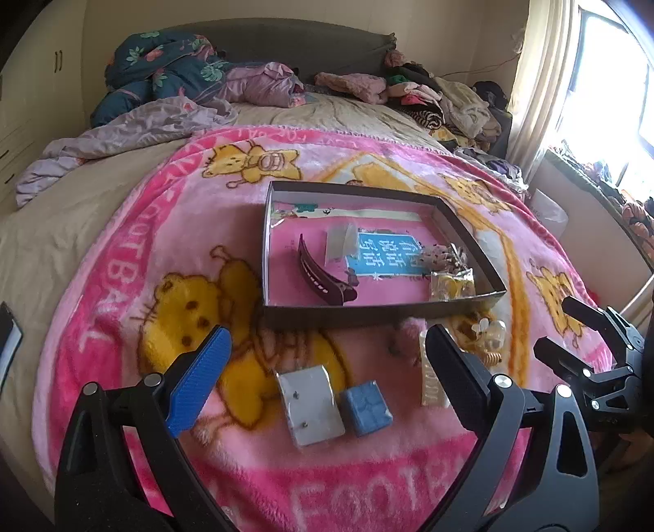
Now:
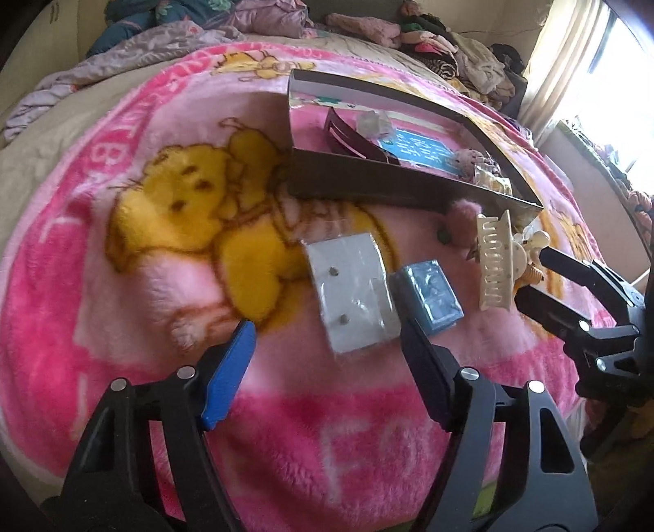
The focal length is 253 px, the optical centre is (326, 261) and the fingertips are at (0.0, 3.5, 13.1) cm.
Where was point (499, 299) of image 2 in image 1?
[435, 399]
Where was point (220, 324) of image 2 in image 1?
[224, 427]
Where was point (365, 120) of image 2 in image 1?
[334, 238]
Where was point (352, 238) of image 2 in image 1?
[310, 370]
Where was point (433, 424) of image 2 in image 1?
[373, 489]
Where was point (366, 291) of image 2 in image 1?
[319, 407]
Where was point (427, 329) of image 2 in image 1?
[360, 433]
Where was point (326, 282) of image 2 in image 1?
[291, 402]
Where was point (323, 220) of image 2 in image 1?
[292, 351]
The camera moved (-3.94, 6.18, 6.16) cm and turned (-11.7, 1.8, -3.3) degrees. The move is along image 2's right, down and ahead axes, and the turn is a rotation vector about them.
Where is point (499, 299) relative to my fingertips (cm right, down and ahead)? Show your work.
Same point in image 1: (435, 399)
Lens distortion: too large to triangulate
Estimated depth ≈ 15.2 cm
Right of the camera ≈ 12.7 cm
Down from the camera ≈ 2.8 cm
Offset = (right, down, depth) - fingertips = (12.7, 2.8, 15.2) - (0.0, 3.5, 13.1) = (12.7, -0.7, 2.1) cm
Between the fingers? no
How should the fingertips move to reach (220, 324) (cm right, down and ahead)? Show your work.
Same point in image 1: (224, 427)
Lens distortion: too large to triangulate
Estimated depth ≈ 11.1 cm
Right of the camera ≈ -5.1 cm
Down from the camera ≈ 3.0 cm
Offset = (right, down, depth) - fingertips = (-5.1, 3.0, 11.1) - (0.0, 3.5, 13.1) = (-5.1, -0.5, -2.0) cm
Between the fingers? no
